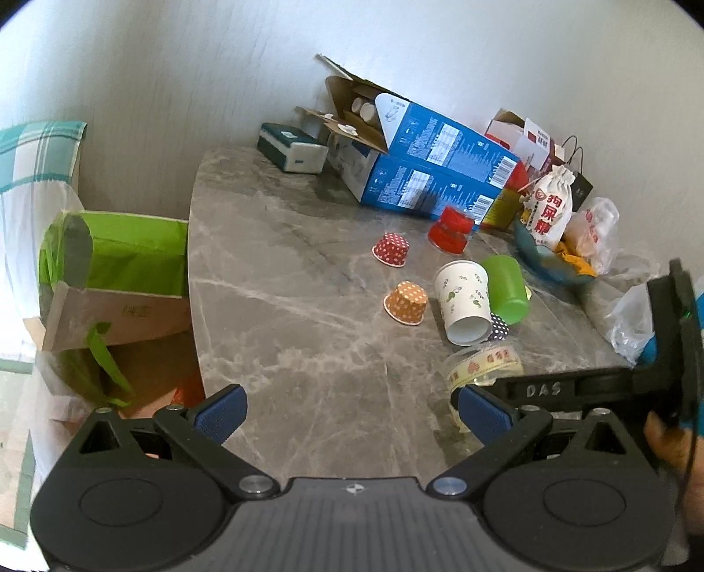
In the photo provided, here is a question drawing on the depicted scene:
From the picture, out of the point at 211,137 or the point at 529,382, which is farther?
the point at 211,137

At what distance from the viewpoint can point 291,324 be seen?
0.300 metres

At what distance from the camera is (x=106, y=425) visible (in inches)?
2.81

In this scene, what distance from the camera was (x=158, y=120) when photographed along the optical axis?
50.5 cm

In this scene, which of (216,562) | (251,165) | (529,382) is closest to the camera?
(216,562)

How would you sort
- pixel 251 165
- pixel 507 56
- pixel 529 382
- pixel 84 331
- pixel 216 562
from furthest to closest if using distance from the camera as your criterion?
1. pixel 507 56
2. pixel 251 165
3. pixel 84 331
4. pixel 529 382
5. pixel 216 562

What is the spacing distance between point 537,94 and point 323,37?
2.316 feet

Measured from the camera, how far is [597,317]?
58.0 centimetres

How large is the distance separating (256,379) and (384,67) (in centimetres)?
72.4

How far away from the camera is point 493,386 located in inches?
7.47

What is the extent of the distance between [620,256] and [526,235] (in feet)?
0.996

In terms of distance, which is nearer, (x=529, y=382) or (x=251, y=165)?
(x=529, y=382)

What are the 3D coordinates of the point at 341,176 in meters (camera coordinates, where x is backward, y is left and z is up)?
(-0.636, 0.022, 0.274)

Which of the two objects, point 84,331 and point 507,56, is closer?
point 84,331

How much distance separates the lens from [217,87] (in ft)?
1.678

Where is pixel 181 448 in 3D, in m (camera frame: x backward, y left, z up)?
(-0.068, 0.042, -0.034)

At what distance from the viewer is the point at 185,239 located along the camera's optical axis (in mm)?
417

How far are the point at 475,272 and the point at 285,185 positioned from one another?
349mm

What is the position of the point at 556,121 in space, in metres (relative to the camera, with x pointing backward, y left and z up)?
(-0.853, -0.724, 0.667)

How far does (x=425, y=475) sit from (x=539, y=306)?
0.446m

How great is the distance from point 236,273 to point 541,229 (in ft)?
1.965

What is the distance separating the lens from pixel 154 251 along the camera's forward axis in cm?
36.0

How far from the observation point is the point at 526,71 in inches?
26.84
